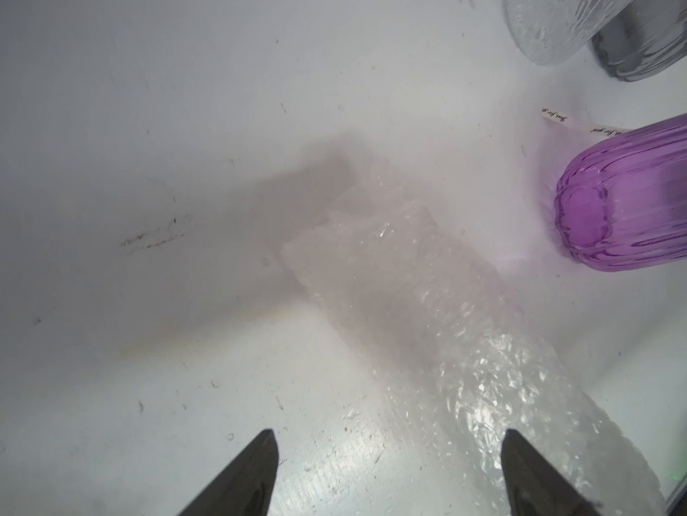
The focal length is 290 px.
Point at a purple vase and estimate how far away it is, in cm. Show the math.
Position in the image: (659, 198)
Edges: (652, 124), (682, 258)
Size in the image = √((682 - 652)² + (258 - 124)²) = 137 px
Actual size ≈ 9.0 cm
Distance from the camera = focal length × actual size / size in the image = 290 × 9.0 / 137 = 19.1 cm
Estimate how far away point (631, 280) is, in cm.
29.7
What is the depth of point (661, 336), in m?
0.312
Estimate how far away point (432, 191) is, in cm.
21.6
